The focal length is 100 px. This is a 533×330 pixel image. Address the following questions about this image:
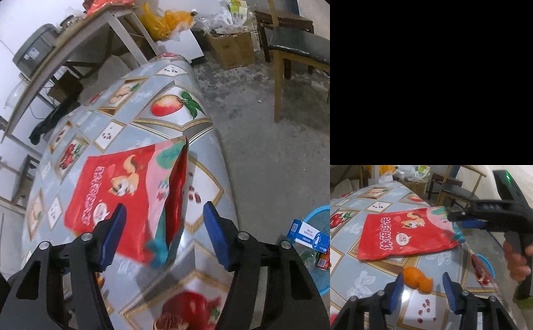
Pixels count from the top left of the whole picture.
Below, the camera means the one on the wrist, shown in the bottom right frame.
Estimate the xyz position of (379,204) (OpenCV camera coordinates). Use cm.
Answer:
(-15.8, -13.5, 24.7)

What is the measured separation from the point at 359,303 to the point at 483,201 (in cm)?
18.0

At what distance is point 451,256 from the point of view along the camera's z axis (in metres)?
0.181

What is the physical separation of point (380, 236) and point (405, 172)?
1.433 metres

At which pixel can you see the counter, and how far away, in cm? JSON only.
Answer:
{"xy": [344, 261], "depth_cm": 12.1}

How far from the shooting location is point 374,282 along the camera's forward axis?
4.73 inches

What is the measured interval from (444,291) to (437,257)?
61 mm

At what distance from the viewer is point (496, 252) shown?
102.7 cm

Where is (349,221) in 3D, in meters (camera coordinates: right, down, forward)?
(-0.212, -0.071, 0.179)

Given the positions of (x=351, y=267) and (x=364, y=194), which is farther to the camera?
(x=364, y=194)

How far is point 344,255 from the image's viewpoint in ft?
0.414

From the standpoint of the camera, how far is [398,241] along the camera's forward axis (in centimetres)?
17.3

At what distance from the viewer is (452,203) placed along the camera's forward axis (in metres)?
1.366

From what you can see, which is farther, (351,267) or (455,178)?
(455,178)

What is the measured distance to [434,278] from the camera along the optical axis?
0.150m

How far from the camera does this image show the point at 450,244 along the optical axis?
18.8 cm

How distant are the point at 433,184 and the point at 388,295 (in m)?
1.434

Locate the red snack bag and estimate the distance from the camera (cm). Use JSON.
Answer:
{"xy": [407, 234], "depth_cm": 19.1}

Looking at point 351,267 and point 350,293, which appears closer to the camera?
point 350,293
